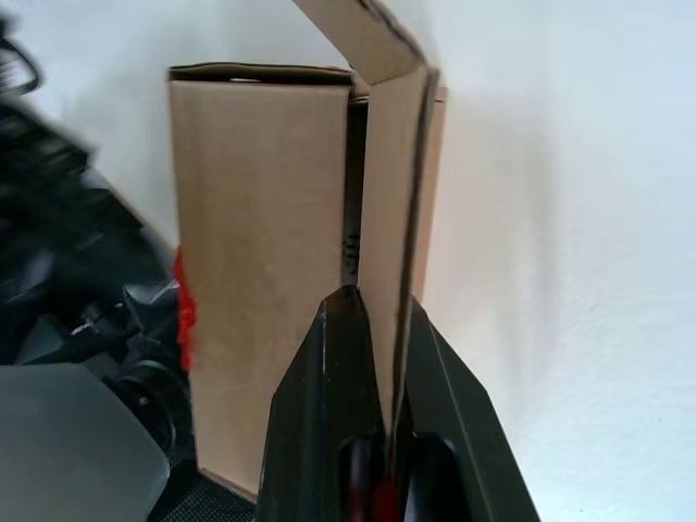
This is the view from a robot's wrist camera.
(1) what is distance between the spot at pixel 584,347 and the spot at pixel 320,318
(Unit: centimetres)
Solution: 15.7 centimeters
(2) what is distance between the spot at pixel 245,152 and the spot at pixel 358,300
(Unit: centimetres)
Solution: 4.7 centimeters
(3) what is distance between the spot at pixel 555,200 and the spot at pixel 505,245
(Unit: centimetres)
Solution: 2.7 centimeters
(4) Is the spot at pixel 245,152 less than 15 centimeters out from the lens?
Solution: yes
